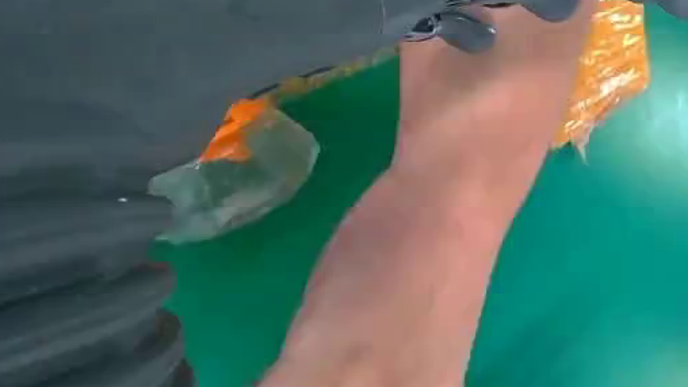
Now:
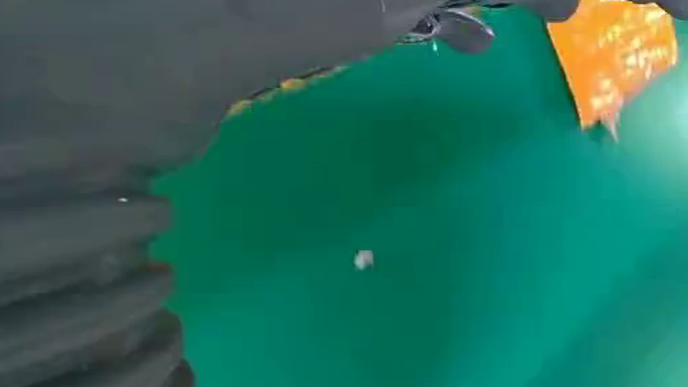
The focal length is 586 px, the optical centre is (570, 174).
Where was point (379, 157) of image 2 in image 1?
[356, 175]
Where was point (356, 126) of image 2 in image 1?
[336, 145]
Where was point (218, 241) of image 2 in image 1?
[193, 256]
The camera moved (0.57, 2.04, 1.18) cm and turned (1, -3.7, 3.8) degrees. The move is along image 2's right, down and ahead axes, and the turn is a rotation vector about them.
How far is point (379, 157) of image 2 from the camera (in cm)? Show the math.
Same point in image 1: (356, 175)
Lens distortion: small
With the camera's turn undone = (356, 175) rotated by (-1, 3.7, -3.8) degrees = (399, 198)
Shift in y = 198 − 157 = 41 px
Pixels from centre = 198 − 174 = 24 px
Depth = (focal length × move down − pixels from centre × move ahead) / shift = (586 × 2.04 − 24 × 1.18) / 41 = (1195.44 − 28.32) / 41 = 1167.12 / 41 = 28.5 cm
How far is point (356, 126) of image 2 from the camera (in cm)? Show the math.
Same point in image 1: (336, 145)
Lens distortion: small
With the camera's turn undone = (336, 145) rotated by (-1, 3.7, -3.8) degrees = (378, 170)
Shift in y = 170 − 126 = 44 px
Pixels from centre = 170 − 174 = -4 px
Depth = (focal length × move down − pixels from centre × move ahead) / shift = (586 × 2.04 − (-4) × 1.18) / 44 = (1195.44 − (-4.72)) / 44 = 1200.16 / 44 = 27.3 cm
